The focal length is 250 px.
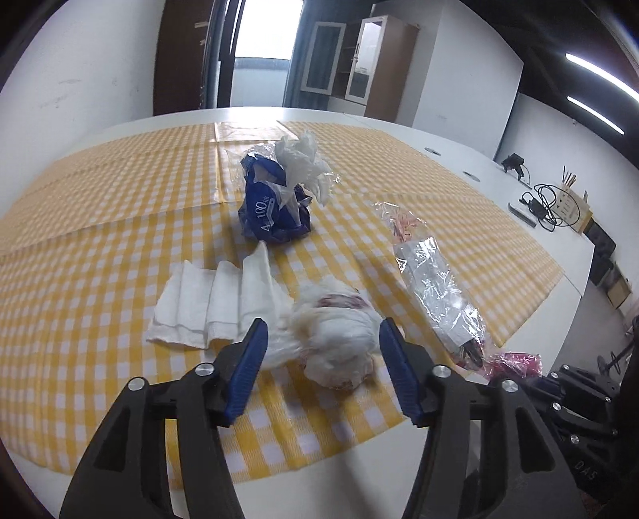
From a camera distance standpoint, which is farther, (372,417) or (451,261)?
(451,261)

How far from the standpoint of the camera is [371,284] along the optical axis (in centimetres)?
20.7

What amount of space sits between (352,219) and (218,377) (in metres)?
0.238

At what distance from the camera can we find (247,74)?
7.557 feet

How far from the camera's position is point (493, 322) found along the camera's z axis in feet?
0.647

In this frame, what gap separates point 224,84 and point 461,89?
8.880 ft

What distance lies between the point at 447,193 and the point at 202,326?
0.476 m

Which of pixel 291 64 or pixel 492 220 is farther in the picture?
pixel 291 64

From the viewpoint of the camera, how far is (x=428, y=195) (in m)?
0.391

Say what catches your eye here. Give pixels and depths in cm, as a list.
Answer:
- crumpled white bag [336,339]: 12.2 cm

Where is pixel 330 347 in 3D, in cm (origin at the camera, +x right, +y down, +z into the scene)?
(0.5, 4.1, 12.3)

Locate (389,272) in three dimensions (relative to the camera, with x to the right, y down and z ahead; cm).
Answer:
(6.4, 0.5, 22.3)

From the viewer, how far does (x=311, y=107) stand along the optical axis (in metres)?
2.618

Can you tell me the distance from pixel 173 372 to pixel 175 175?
0.297 meters

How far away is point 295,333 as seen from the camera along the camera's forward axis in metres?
0.137

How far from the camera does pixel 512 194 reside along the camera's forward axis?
2.153ft

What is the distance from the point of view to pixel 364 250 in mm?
241

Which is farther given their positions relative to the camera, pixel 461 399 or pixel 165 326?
pixel 165 326
